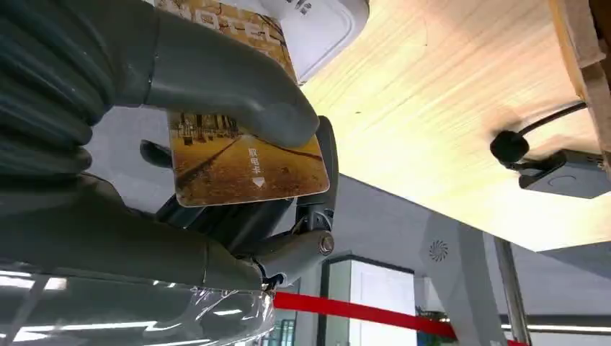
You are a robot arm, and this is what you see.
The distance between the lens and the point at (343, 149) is 291 mm.
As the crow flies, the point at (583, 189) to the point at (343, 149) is 219 mm.
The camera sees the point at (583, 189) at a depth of 278 mm.
